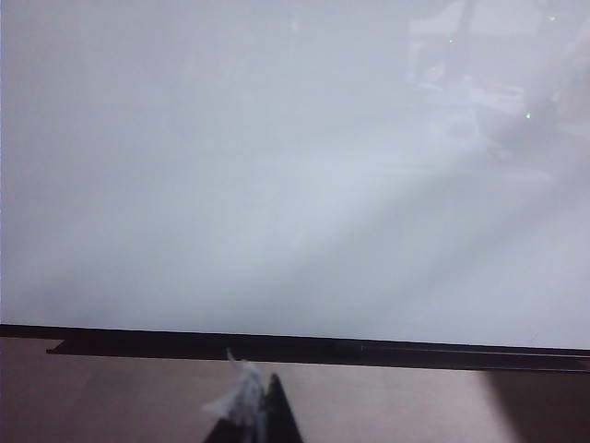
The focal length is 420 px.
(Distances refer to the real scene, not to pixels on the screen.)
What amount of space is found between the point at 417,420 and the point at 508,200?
228 mm

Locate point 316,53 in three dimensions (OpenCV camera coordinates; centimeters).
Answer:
(1.2, -14.2, 35.1)

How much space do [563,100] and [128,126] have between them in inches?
15.29

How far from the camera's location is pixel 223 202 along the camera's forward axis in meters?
0.40

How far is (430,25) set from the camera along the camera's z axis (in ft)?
1.12

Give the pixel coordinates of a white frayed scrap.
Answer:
(241, 388)

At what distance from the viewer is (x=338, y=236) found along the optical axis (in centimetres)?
42.3

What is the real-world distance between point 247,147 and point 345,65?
0.363 feet

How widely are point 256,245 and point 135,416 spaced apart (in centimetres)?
18.7

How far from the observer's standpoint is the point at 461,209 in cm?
41.7

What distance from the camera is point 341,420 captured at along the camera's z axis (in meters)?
0.38

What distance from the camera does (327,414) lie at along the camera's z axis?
1.270ft

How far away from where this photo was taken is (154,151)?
1.250 feet

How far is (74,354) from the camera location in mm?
429

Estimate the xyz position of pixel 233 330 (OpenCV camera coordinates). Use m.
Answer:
(-0.076, 0.119, 0.460)
